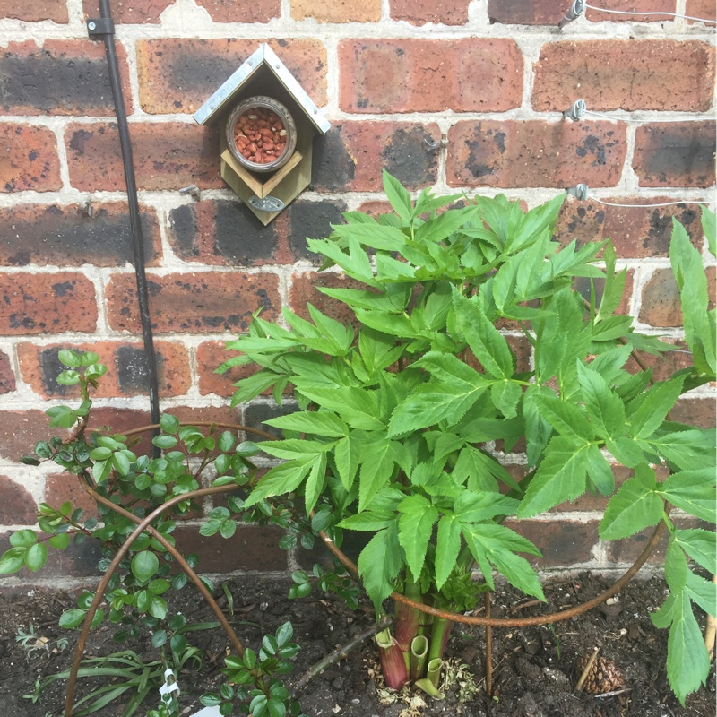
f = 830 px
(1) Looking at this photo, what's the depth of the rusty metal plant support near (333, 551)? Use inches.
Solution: 33 inches, roughly.
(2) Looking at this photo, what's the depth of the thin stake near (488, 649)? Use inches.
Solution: 38 inches, roughly.
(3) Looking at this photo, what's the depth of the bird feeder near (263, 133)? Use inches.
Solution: 39 inches, roughly.
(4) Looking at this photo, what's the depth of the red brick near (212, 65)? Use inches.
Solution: 39 inches, roughly.
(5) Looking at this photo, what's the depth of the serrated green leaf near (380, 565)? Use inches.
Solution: 30 inches, roughly.
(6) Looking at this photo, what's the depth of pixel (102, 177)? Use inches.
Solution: 40 inches, roughly.
